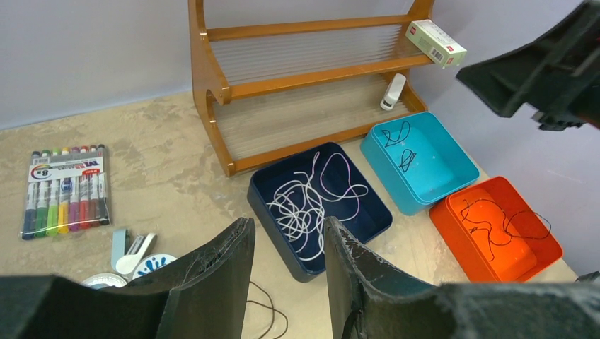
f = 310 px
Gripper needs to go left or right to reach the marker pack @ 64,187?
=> left
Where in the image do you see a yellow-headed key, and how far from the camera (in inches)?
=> no yellow-headed key in view
